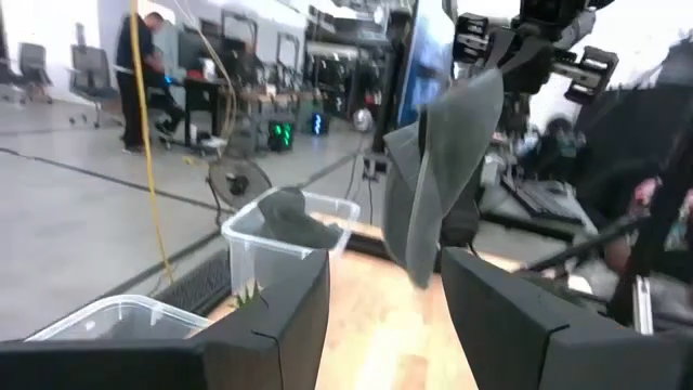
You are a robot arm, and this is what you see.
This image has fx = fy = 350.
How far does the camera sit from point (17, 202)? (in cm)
approx. 268.3 centimeters
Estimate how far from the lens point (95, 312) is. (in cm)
approx. 31.9 centimeters
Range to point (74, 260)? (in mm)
approx. 2090 millimeters
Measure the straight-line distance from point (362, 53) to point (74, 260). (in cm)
approx. 506.9 centimeters
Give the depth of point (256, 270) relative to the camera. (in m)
approx. 0.531 meters
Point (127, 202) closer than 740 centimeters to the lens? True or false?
true
